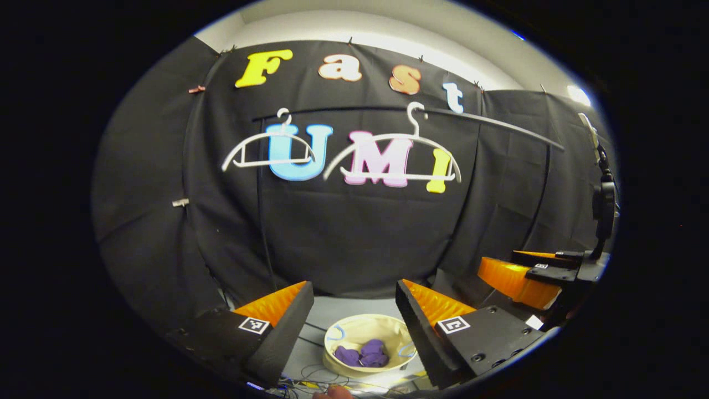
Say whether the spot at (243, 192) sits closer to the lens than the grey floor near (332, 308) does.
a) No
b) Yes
b

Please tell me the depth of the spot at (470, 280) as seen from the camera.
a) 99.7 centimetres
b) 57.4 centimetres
a

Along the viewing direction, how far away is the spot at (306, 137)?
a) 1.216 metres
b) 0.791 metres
b

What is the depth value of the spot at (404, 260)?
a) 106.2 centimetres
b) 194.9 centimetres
a

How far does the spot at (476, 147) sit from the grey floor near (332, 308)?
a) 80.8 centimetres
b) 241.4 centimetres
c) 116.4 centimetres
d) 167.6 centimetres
d

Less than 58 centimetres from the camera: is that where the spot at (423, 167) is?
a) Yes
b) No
b

